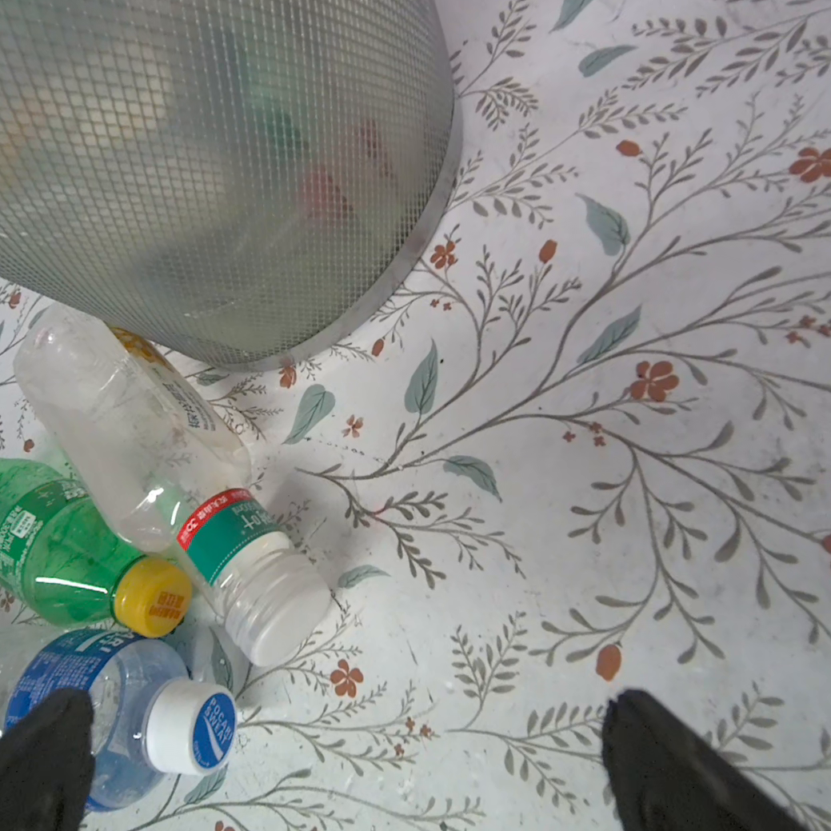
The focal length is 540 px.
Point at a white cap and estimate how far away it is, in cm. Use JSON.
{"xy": [190, 722], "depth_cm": 20.4}
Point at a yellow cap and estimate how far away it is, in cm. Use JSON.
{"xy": [153, 596], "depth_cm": 23.5}
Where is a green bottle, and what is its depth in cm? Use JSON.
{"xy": [25, 525], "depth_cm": 25.8}
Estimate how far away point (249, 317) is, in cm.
24.5
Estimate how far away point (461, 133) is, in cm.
26.8
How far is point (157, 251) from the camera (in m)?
0.198
